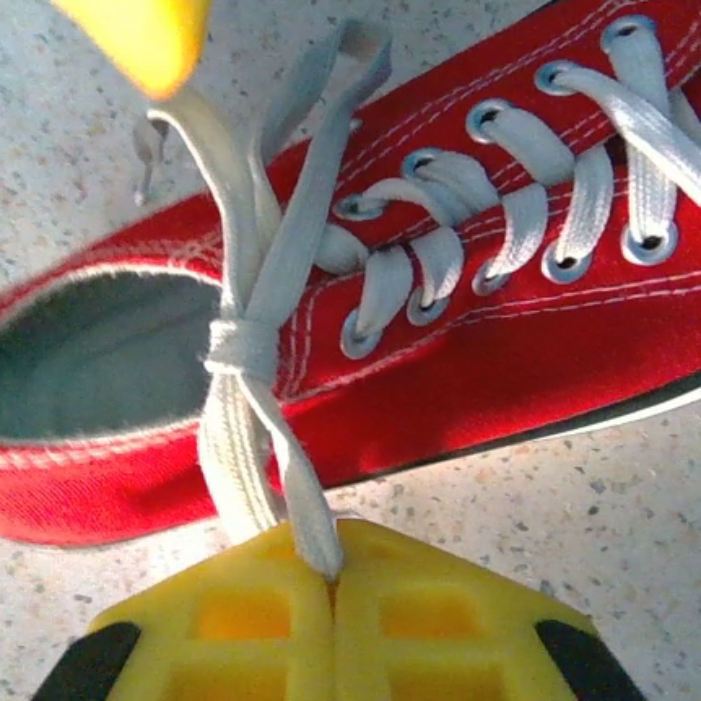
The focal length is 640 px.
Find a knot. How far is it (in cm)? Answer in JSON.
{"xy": [246, 347], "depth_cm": 9.1}
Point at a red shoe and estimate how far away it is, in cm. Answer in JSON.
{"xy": [622, 298], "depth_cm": 12.1}
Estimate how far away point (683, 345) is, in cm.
11.9
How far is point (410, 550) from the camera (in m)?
0.079
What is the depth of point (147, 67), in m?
0.084
